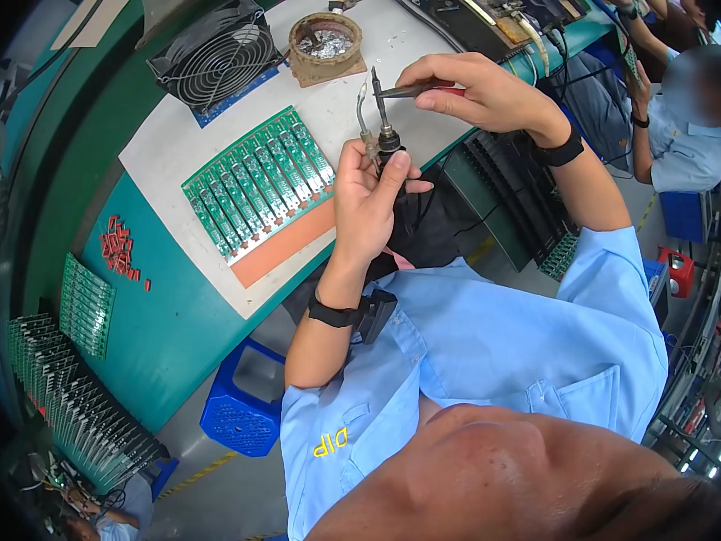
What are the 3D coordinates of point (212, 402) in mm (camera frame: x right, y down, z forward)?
(-457, 405, 694)

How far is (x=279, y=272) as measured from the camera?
0.326 metres

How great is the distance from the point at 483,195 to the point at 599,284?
44.7 centimetres

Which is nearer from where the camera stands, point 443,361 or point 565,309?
point 565,309

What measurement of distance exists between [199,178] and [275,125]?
0.368 feet

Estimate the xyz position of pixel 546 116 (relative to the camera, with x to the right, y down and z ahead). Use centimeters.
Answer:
(17.6, -14.8, 19.0)

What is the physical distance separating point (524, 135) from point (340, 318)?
12.03 inches

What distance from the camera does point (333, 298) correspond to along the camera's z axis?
12.16 inches

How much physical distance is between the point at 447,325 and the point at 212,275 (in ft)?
0.985

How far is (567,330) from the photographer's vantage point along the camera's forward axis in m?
0.197

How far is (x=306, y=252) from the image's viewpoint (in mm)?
327

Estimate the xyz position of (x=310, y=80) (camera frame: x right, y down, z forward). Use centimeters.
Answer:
(-6.4, -23.2, 27.8)

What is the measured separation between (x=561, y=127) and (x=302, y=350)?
1.315 feet

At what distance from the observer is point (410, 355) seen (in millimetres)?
327

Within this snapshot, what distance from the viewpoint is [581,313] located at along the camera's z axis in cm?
19.1

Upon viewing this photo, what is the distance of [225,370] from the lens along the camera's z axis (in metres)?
0.753

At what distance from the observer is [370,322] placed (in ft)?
1.108

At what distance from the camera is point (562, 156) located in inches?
8.59

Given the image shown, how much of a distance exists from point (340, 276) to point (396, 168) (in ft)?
0.405
